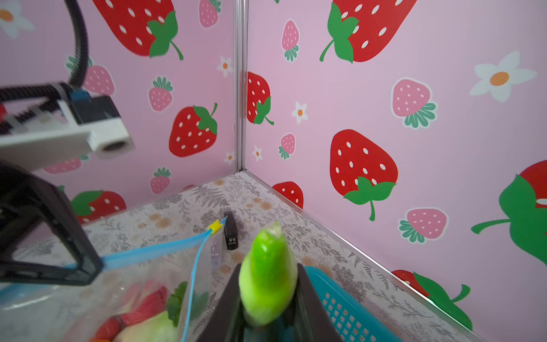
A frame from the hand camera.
distance the point at (x=188, y=169) to the point at (x=220, y=264) (cm): 40
the point at (x=188, y=169) z-depth (cm): 73
the point at (x=361, y=262) range from camera (cm): 48
which farther the point at (x=205, y=198) or the point at (x=460, y=45): point at (x=205, y=198)
distance from the point at (x=205, y=198) to the point at (x=460, y=45) (cm): 70
depth reading for the point at (x=423, y=64) (cm): 36
